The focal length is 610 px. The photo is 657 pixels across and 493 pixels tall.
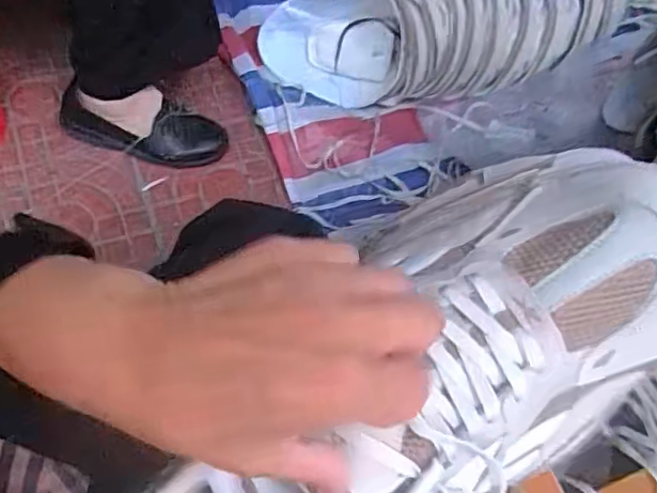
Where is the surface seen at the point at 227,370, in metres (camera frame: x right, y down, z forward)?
(-0.033, 0.040, 0.190)

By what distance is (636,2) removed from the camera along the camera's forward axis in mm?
1288

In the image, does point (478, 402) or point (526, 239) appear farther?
point (526, 239)

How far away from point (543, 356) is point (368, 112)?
0.821m

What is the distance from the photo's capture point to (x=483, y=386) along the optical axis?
0.285 m

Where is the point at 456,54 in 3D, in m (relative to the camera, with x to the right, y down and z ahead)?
(0.193, -0.291, 1.003)

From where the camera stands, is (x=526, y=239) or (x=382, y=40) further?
(x=382, y=40)

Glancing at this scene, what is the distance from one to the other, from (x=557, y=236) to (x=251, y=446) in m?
0.185

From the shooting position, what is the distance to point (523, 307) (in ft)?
0.964

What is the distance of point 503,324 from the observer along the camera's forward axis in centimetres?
29.4

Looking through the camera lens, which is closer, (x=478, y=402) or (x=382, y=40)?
(x=478, y=402)

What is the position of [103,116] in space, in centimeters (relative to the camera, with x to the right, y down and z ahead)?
(-33.8, -19.1, 90.4)

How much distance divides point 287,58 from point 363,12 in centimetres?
14.4

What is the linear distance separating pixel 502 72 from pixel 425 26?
0.491 feet

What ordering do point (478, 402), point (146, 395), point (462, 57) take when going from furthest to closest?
point (462, 57) > point (478, 402) > point (146, 395)

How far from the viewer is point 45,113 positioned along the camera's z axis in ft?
2.984

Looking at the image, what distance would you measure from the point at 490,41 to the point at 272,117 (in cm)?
35.1

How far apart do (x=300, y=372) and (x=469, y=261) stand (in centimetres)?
14.9

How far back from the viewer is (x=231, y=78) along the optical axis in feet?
3.364

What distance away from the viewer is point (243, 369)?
0.191 m

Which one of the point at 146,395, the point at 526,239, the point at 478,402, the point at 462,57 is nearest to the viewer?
the point at 146,395

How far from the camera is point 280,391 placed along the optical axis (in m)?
0.193

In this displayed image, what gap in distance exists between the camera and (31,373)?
18.3 cm
